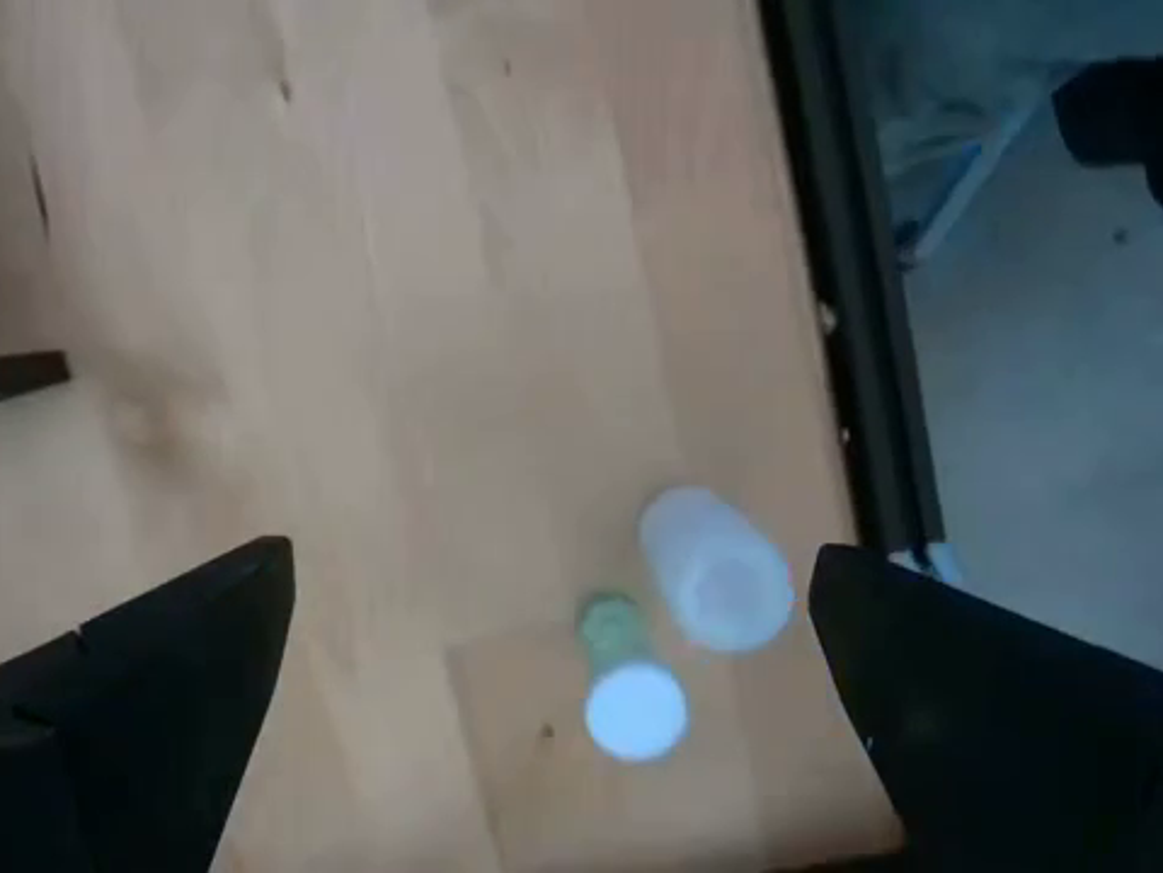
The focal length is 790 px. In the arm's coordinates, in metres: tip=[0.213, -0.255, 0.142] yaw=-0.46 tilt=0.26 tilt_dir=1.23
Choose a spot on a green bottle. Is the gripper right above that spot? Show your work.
Green bottle: pixel (631, 699)
Spot straight below the gripper: (532, 461)
Gap right in the picture ≈ 0.025 m
Gap up in the picture ≈ -0.057 m
Picture right, in the arm's axes = (cos(yaw), sin(yaw)) = (cos(-0.46), sin(-0.46)) = (0.896, -0.444)
Picture up, in the arm's axes = (-sin(yaw), cos(yaw)) = (0.444, 0.896)
Move = gap right × picture right + gap up × picture up = 0.025 × (0.896, -0.444) + (-0.057) × (0.444, 0.896) = (-0.003, -0.062) m
New position = tip + move = (0.213, -0.255) + (-0.003, -0.062) = (0.210, -0.317) m
Length of the move = √((-0.003)² + (-0.062)²) = 0.062 m
Lined up (within 0.02 m)? 0.062 ≥ 0.02, so no
